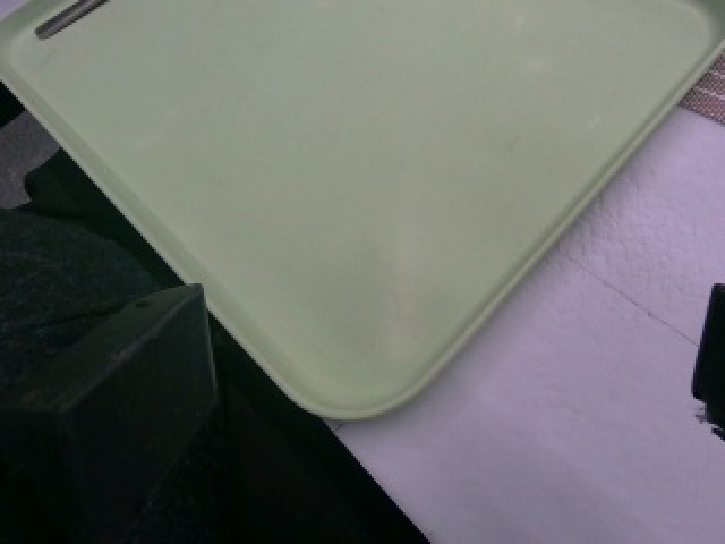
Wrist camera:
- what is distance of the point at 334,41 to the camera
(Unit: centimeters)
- Roughly 27.7 cm
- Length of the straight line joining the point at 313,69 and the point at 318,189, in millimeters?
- Roughly 83 mm
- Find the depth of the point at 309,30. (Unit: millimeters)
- Roughly 287 mm
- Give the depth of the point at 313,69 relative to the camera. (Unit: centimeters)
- Roughly 27.0 cm
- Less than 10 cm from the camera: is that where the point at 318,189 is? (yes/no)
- No
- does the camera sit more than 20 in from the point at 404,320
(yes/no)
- No
